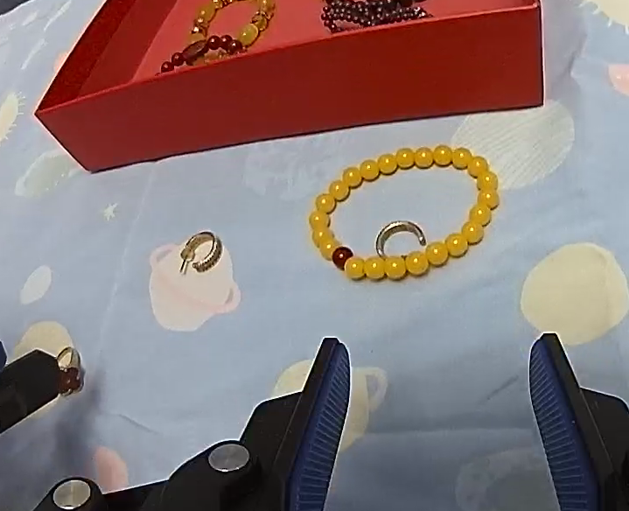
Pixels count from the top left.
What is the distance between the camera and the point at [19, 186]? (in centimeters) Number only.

31.6

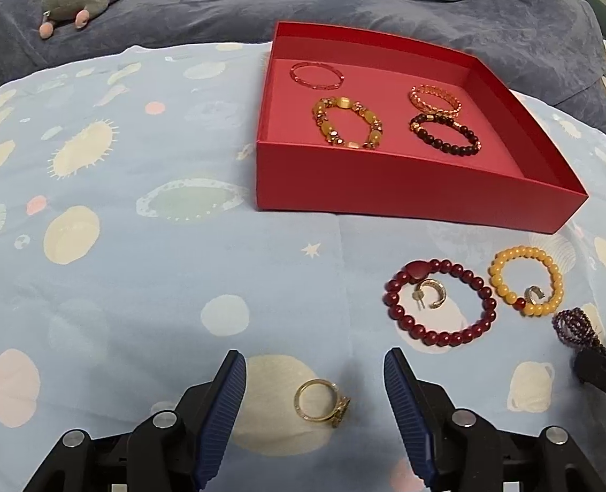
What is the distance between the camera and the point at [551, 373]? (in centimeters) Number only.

14.8

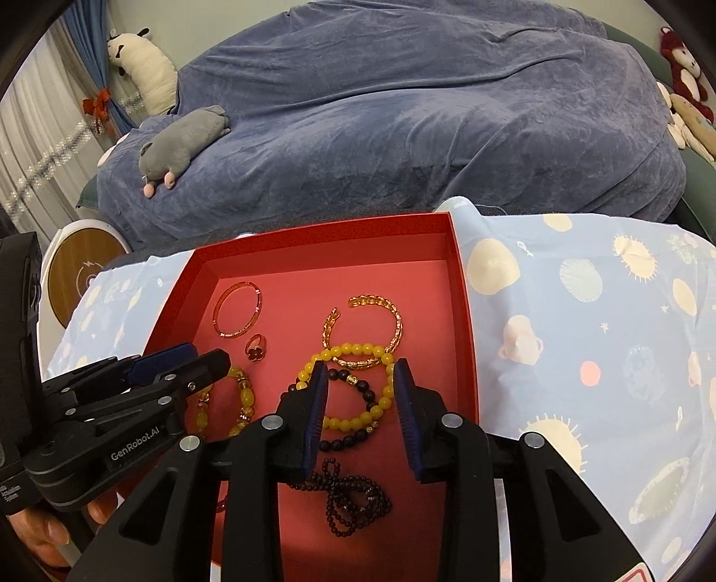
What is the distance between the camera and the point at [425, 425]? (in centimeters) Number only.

7.8

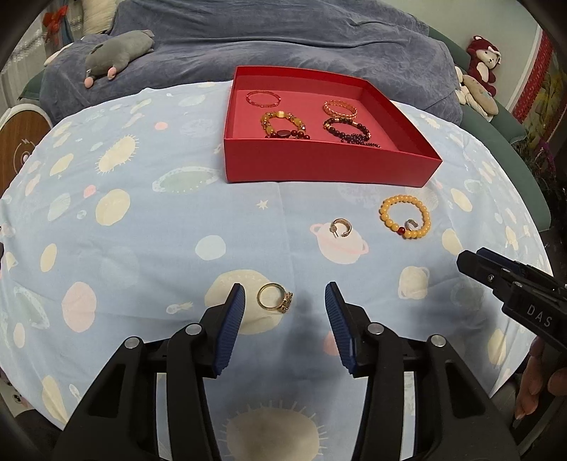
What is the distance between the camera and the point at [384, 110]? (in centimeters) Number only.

29.0

